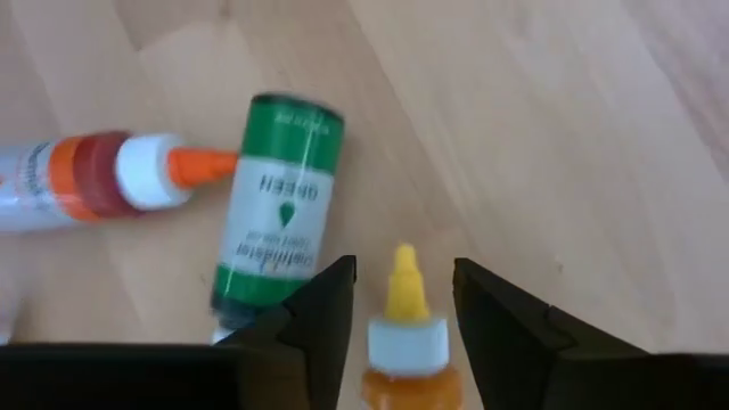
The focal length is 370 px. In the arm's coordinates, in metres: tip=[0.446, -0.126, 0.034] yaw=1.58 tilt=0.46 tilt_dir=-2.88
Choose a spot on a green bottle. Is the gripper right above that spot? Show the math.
Green bottle: pixel (276, 211)
Where the gripper would land: (403, 270)
Offset right in the image ≈ -0.040 m
Offset up in the image ≈ 0.019 m
Image right, in the arm's axes = (cos(yaw), sin(yaw)) = (cos(1.58), sin(1.58)) = (-0.009, 1.000)
Image up, in the arm's axes = (-sin(yaw), cos(yaw)) = (-1.000, -0.009)
Move = offset right * image right + offset up * image up = -0.040 * (-0.009, 1.000) + 0.019 * (-1.000, -0.009) = (-0.019, -0.040) m
Goal = tip + move = (0.446, -0.126) + (-0.019, -0.040) = (0.427, -0.166) m
Distance to move = sqrt((-0.019)^2 + (-0.040)^2) = 0.044 m
Lined up (within 0.02 m)? 0.044 >= 0.02, so no
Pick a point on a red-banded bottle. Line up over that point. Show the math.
Red-banded bottle: pixel (85, 188)
Where the gripper would land: (403, 270)
Offset right in the image ≈ -0.109 m
Offset up in the image ≈ 0.028 m
Image right, in the arm's axes = (cos(yaw), sin(yaw)) = (cos(1.58), sin(1.58)) = (-0.009, 1.000)
Image up, in the arm's axes = (-sin(yaw), cos(yaw)) = (-1.000, -0.009)
Move = offset right * image right + offset up * image up = -0.109 * (-0.009, 1.000) + 0.028 * (-1.000, -0.009) = (-0.027, -0.109) m
Goal = tip + move = (0.446, -0.126) + (-0.027, -0.109) = (0.419, -0.235) m
Distance to move = sqrt((-0.027)^2 + (-0.109)^2) = 0.112 m
Lined up before moving (within 0.02 m)? 0.112 >= 0.02, so no
